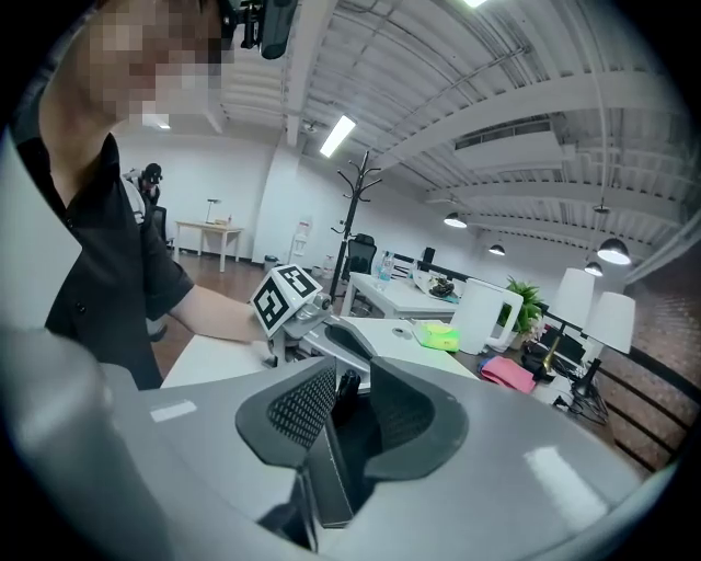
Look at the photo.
Input: Which is the closer of the two, point (377, 352) or point (470, 296)?
Output: point (377, 352)
Input: Depth-wise, which is further back, point (228, 367) or point (432, 159)?
Output: point (432, 159)
Input: Depth estimate for point (290, 237), please. Answer in metres.
Output: 3.20
Input: What's the depth to point (328, 184)? Answer in metres.
Output: 3.16
Input: How far away does point (275, 132) sit from the point where this was shot? Answer in metres.
Output: 2.42
Input: Using depth, how far is point (470, 296) from point (275, 132)? Answer in metres.
Output: 3.97
